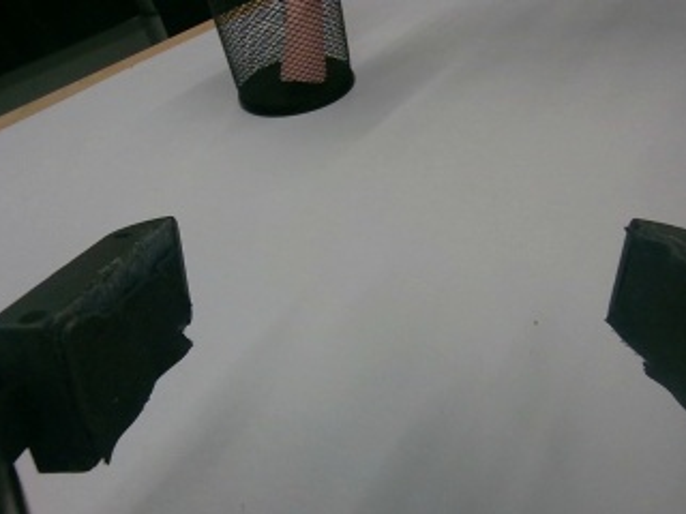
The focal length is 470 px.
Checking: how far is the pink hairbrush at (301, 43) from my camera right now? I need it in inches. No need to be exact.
Around 11 inches.
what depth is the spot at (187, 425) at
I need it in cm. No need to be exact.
Maybe 15 centimetres.
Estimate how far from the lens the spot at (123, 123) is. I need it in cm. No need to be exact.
About 34 centimetres.
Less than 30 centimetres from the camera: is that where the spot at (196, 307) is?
yes
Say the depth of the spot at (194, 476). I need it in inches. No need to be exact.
The spot at (194, 476) sits about 6 inches away.
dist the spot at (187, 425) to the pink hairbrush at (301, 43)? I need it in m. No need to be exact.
Looks like 0.23 metres.
